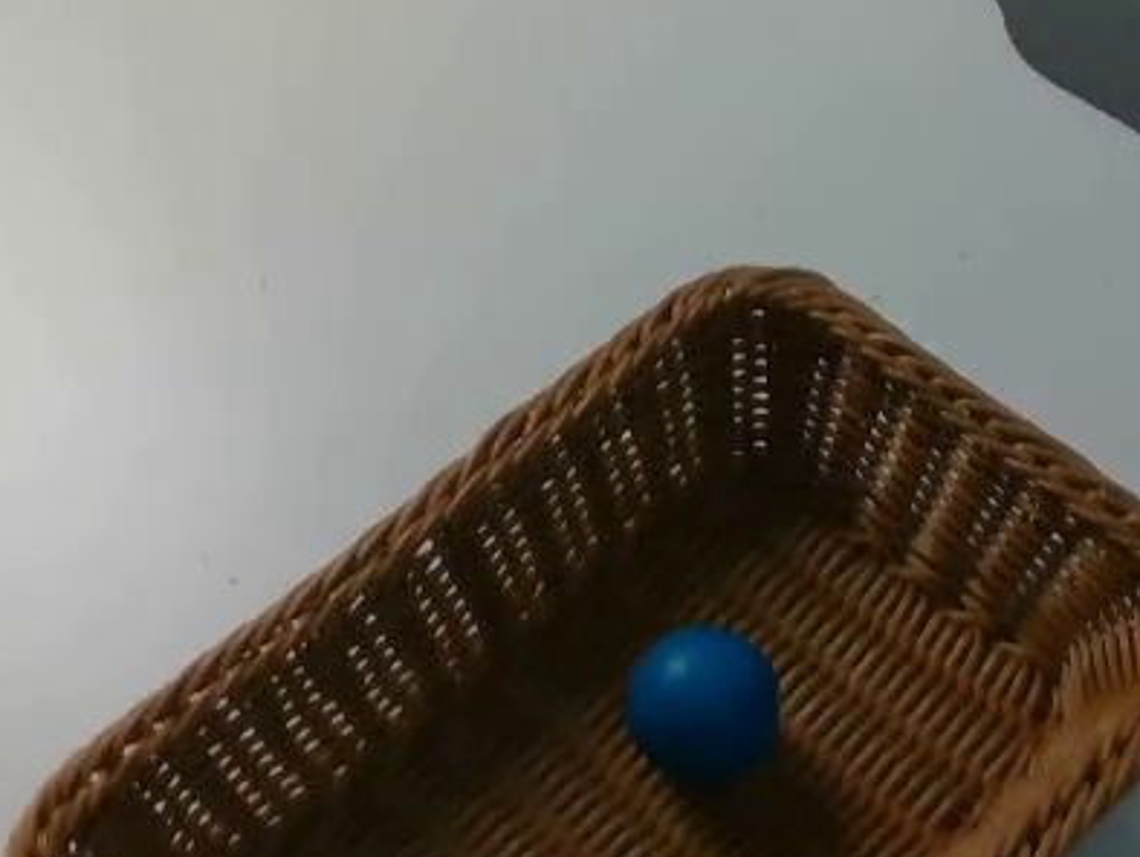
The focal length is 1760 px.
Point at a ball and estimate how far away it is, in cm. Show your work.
Pixel: (701, 687)
Endpoints: (701, 626), (701, 786)
Size in the image = 786 - 626 = 160 px
Actual size ≈ 4.5 cm
Distance = focal length × actual size / size in the image = 1760 × 4.5 / 160 = 49.5 cm
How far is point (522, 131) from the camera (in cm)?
67.5
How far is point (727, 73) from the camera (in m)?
0.694
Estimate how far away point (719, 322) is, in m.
0.540
